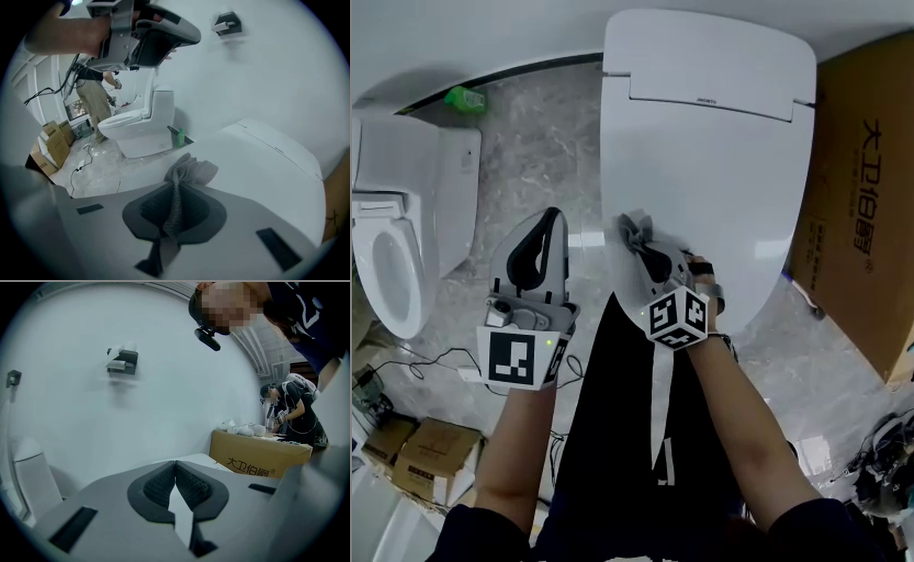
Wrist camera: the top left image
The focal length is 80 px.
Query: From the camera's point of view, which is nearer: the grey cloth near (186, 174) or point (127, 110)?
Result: The grey cloth near (186, 174).
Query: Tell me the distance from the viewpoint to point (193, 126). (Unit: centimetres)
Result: 86.1 centimetres.
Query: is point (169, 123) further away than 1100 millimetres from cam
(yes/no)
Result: No.
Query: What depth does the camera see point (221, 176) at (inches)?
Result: 4.9 inches.
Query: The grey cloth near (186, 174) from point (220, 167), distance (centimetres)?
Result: 7.1 centimetres.
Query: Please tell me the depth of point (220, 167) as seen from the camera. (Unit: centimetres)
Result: 14.2 centimetres.
